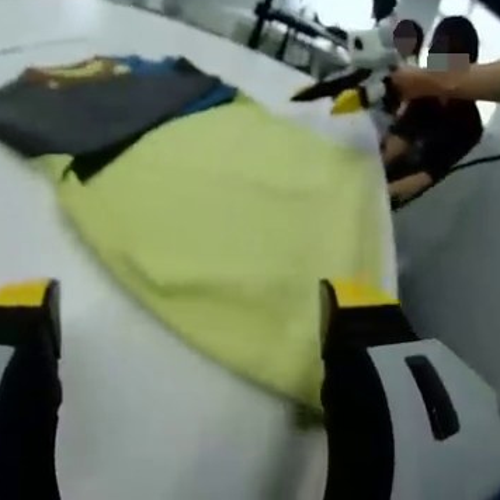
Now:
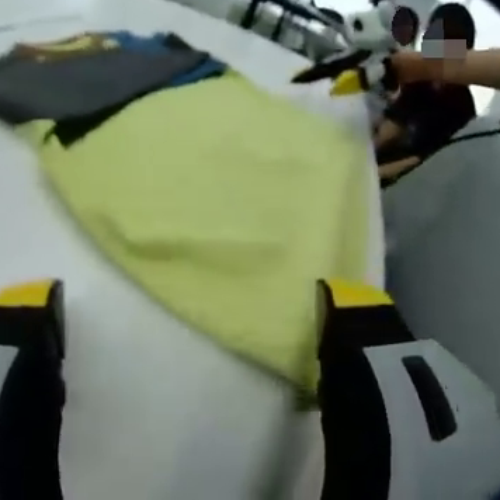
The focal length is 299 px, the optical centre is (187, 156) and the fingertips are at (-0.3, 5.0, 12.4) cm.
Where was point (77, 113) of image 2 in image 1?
[93, 145]
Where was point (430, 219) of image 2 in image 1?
[441, 237]
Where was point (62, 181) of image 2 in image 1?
[81, 218]
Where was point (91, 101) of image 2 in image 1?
[106, 132]
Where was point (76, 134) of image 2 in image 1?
[93, 168]
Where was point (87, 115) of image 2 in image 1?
[103, 148]
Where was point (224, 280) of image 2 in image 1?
[240, 313]
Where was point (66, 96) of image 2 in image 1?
[80, 126]
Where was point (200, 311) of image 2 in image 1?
[218, 345]
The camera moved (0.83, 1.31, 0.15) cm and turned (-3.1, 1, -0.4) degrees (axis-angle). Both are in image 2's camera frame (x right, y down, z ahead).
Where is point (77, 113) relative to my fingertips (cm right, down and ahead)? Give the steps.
In image 1: (93, 145)
Lens distortion: too large to triangulate
Depth by eye ~ 21.8 cm
Right of the camera ~ -8.5 cm
Down from the camera ~ -3.3 cm
From the fingertips = (right, down, depth) - fingertips = (-8.5, -3.3, 21.8) - (-0.3, 5.0, 12.4) = (-8.2, -8.3, 9.4) cm
Would the fingertips close on that exact spot? no
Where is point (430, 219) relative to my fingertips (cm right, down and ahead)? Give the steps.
In image 1: (441, 237)
Lens distortion: too large to triangulate
Depth by eye ~ 20.2 cm
Right of the camera ~ 22.3 cm
Down from the camera ~ 5.8 cm
From the fingertips = (right, down, depth) - fingertips = (22.3, 5.8, 20.2) - (-0.3, 5.0, 12.4) = (22.6, 0.8, 7.8) cm
Would the fingertips close on that exact spot? no
